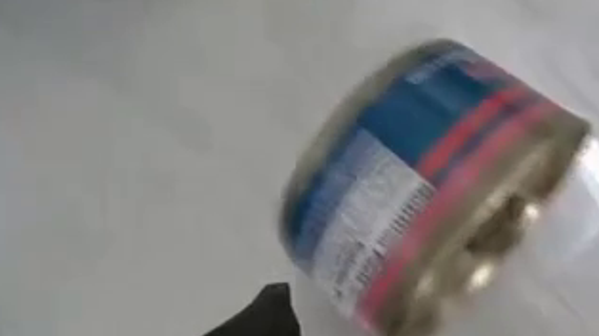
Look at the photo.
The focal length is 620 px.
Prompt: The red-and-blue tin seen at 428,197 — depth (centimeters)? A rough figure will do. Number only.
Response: 11

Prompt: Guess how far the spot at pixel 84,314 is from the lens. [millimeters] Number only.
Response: 243

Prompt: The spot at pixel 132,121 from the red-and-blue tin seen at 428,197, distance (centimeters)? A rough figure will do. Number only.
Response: 17

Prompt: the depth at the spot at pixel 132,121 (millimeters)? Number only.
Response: 258

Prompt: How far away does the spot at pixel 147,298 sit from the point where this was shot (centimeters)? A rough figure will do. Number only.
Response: 24

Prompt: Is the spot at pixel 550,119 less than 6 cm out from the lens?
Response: Nope

